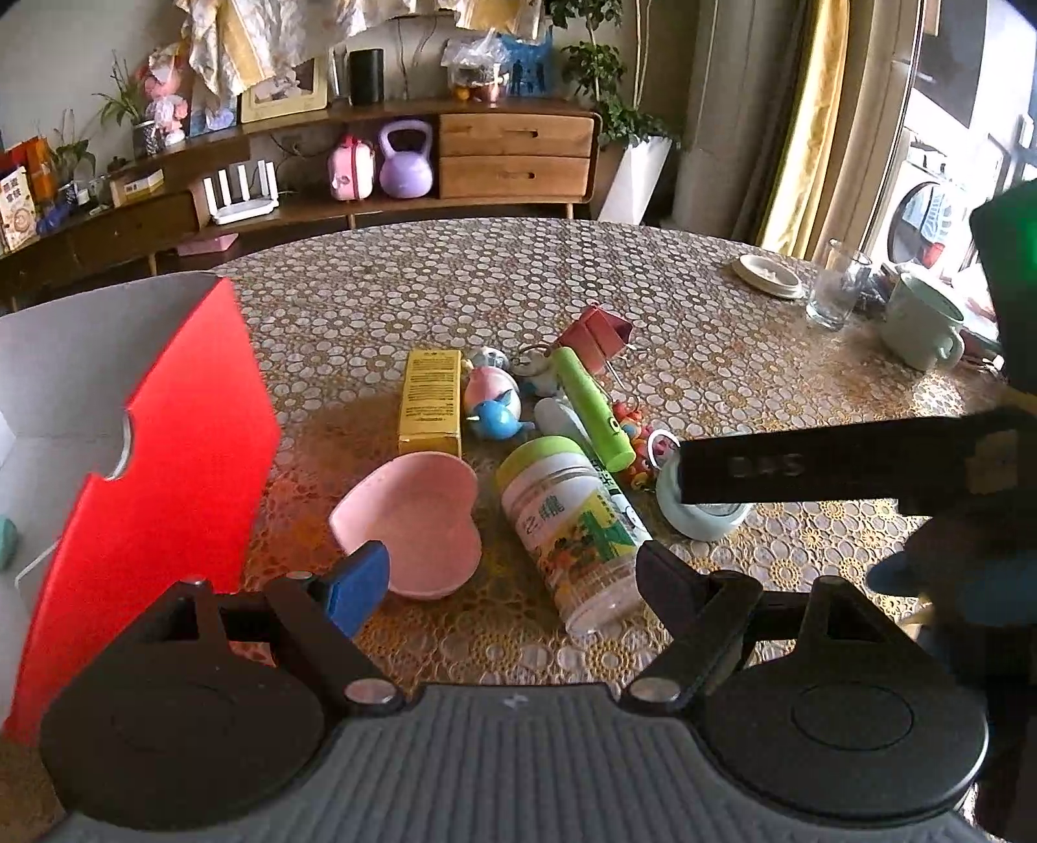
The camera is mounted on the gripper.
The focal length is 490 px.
[INFO] camera range to the small blue whale toy (centimeters): 24.6
[INFO] distant one of the pink clip, the red box at (x=161, y=465): pink clip
[INFO] grip width for the yellow box at (x=431, y=403) (centimeters): 3.1
[INFO] farther of the table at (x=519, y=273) and the pink heart-shaped dish: table
[INFO] the jar camera distance (centimeters): 18.5
